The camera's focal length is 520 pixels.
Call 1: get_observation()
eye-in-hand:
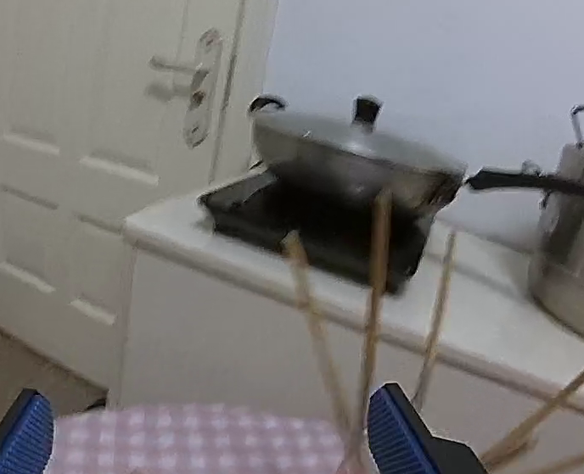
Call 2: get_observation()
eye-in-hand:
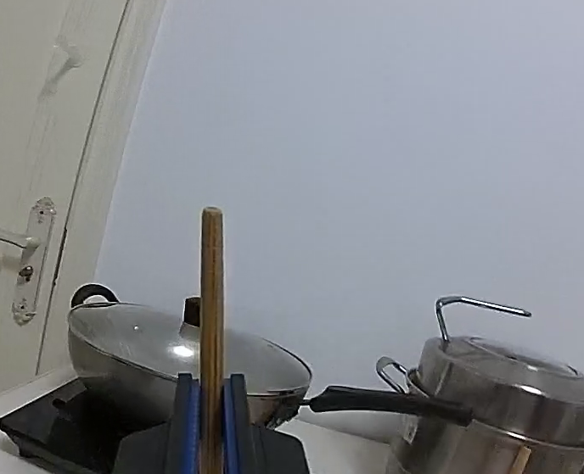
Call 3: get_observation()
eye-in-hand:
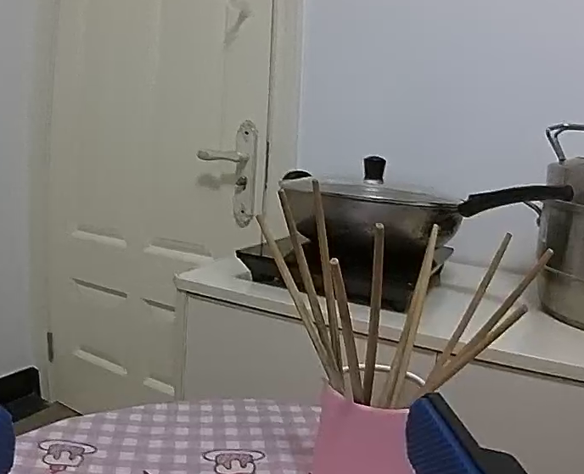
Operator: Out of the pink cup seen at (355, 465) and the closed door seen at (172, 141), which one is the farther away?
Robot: The closed door
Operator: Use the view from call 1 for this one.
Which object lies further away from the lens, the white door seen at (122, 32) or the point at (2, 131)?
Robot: The point at (2, 131)
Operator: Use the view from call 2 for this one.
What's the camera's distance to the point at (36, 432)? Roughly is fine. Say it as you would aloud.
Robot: Forty-eight centimetres
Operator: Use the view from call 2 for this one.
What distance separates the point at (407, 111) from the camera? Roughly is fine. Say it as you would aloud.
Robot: Eighty-eight centimetres
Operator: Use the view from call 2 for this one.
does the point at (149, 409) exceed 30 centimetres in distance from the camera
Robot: Yes
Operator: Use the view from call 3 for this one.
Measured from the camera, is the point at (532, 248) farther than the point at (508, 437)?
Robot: Yes
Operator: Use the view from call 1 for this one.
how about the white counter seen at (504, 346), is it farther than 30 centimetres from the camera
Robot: Yes
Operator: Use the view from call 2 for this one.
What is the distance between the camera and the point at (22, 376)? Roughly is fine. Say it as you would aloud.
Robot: Ninety-three centimetres
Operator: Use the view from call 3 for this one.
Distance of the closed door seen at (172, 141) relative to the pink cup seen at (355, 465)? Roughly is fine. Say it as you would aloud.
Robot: One hundred fifteen centimetres
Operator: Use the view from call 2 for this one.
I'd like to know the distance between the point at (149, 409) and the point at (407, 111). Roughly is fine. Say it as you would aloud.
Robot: Sixty-four centimetres
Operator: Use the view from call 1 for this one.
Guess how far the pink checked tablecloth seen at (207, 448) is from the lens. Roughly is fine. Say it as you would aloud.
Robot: Forty centimetres
